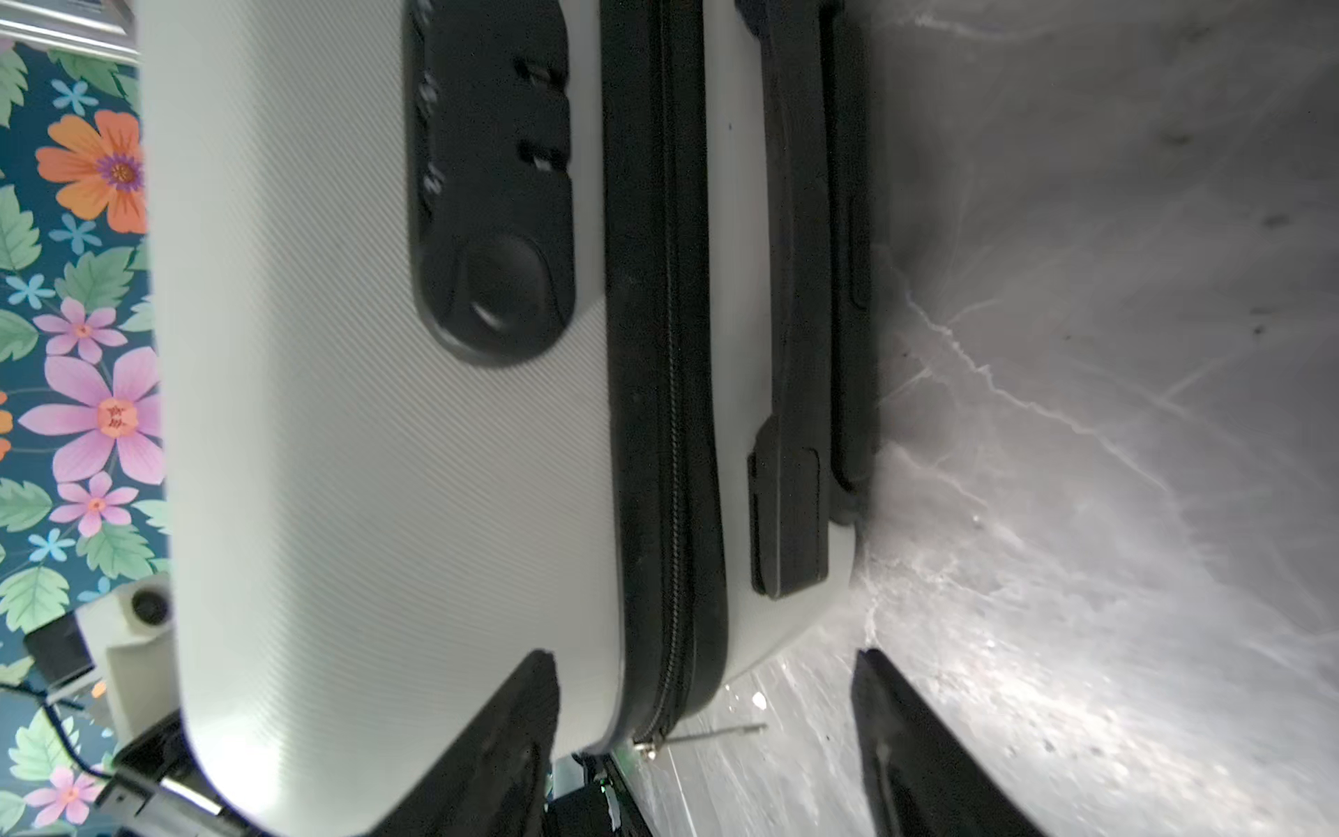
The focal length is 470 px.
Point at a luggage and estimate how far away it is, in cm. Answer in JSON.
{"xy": [362, 434], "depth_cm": 10.1}
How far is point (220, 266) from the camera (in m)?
0.099
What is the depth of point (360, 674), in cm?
10.6
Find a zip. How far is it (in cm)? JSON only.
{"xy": [674, 434], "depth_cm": 13.2}
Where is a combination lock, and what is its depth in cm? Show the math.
Pixel: (492, 181)
Endpoints: (409, 184), (570, 180)
Size in pixels = √((570 − 409)² + (184 − 180)²) = 161 px
Real size ≈ 3.5 cm
Distance = focal length × real size ÷ size in pixels = 470 × 3.5 ÷ 161 = 10.2 cm
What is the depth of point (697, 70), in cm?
12.8
